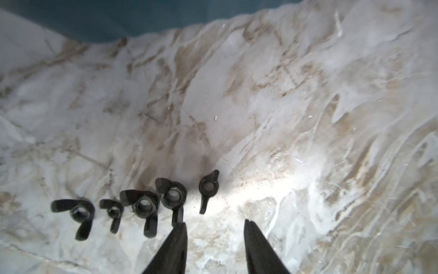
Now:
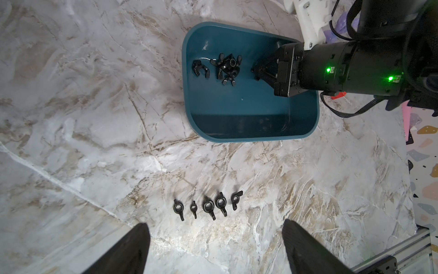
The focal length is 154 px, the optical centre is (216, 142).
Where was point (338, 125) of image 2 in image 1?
out of view
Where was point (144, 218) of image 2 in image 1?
[24, 232]
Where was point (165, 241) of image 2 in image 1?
[79, 265]
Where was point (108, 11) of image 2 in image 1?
out of view
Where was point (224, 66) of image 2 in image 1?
out of view
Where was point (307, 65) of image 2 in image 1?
out of view
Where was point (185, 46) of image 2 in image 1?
out of view
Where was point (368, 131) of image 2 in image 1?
out of view
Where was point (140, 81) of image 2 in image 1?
out of view
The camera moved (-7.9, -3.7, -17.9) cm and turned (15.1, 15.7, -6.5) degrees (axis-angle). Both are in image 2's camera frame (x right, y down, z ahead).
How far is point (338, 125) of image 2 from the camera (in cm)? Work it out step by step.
Match in image 1: out of view, so can't triangulate
Estimated depth ≈ 38.8 cm
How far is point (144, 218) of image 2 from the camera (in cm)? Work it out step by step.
Match in image 1: (24, 232)
Lens distortion: small, but non-square pixels can throw off triangulation
Estimated depth ≈ 23.7 cm
